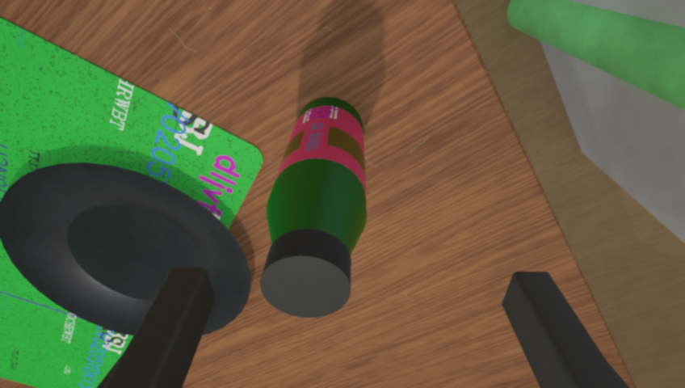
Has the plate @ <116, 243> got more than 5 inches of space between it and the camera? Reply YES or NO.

YES

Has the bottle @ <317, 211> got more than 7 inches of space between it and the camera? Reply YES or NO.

NO

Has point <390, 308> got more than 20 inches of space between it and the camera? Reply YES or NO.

NO

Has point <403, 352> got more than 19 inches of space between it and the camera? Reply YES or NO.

NO

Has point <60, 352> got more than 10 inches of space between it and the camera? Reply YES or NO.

YES

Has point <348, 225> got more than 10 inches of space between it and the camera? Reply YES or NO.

NO

